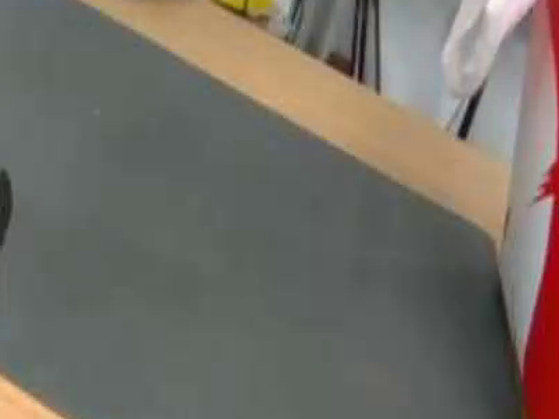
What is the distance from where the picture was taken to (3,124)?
427mm

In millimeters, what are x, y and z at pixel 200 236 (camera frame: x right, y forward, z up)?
(-51, 425, -13)

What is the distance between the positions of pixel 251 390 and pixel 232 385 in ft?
0.035

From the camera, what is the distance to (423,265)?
51.3 cm

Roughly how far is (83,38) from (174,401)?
35.0 cm

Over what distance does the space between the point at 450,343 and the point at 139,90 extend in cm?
28.4

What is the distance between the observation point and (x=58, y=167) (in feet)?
1.366

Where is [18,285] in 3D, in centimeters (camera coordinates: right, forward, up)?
(-13.2, 32.9, -2.9)

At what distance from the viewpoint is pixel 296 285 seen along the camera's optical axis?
427 mm

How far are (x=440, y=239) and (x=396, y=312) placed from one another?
0.426ft

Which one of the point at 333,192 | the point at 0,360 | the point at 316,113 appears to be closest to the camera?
the point at 0,360

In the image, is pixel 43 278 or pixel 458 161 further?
pixel 458 161

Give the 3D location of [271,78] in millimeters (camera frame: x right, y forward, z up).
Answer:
(-11, 695, 102)

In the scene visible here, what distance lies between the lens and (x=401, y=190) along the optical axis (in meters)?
0.606

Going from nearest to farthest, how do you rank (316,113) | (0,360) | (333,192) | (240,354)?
(0,360) → (240,354) → (333,192) → (316,113)

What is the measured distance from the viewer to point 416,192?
24.45 inches

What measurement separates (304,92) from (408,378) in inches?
13.97

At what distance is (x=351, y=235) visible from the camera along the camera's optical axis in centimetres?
50.4

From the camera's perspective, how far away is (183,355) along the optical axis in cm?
33.7

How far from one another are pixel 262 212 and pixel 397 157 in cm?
23.7

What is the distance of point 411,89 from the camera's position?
9.527ft

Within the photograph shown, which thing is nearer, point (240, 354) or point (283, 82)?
point (240, 354)

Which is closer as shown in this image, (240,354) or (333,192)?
(240,354)
